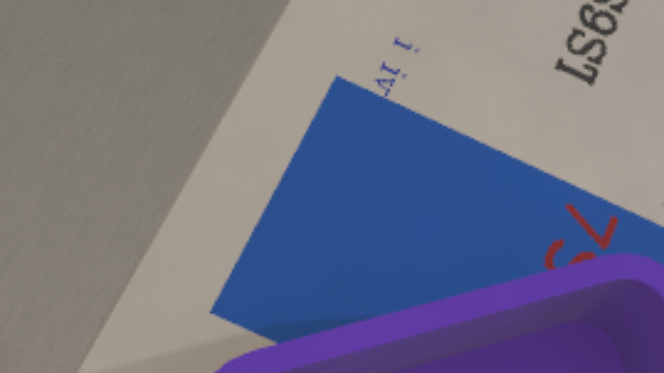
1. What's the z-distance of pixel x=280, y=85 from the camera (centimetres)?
37 cm.
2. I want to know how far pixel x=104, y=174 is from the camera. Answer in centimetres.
About 134 cm.
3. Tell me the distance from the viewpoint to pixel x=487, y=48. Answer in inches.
The camera is 15 in from pixel x=487, y=48.
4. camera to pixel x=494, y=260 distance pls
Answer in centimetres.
It's roughly 35 cm from the lens.
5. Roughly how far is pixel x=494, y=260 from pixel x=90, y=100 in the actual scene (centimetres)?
roughly 109 cm
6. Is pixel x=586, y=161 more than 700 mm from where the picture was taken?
No
